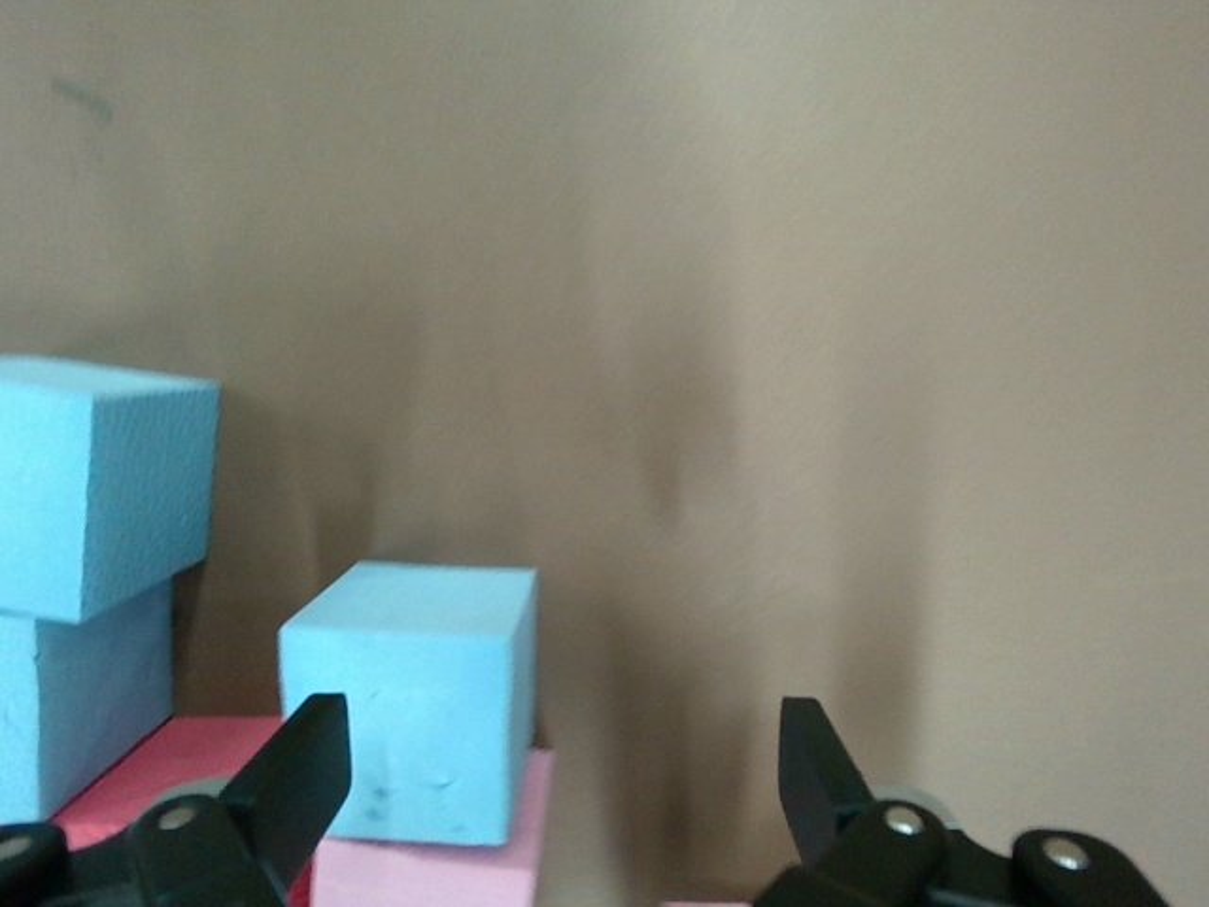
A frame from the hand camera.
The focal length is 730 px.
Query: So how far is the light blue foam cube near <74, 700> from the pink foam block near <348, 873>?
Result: 9.4 cm
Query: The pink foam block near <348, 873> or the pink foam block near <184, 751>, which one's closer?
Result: The pink foam block near <348, 873>
